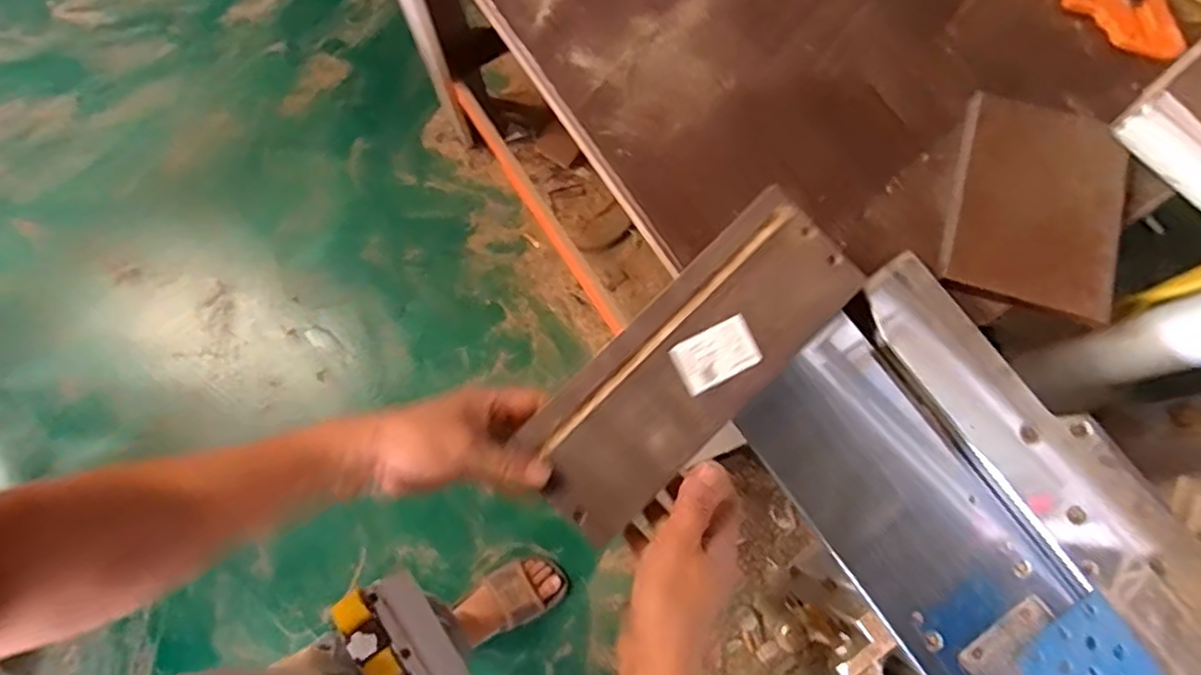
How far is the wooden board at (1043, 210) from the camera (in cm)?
60.3
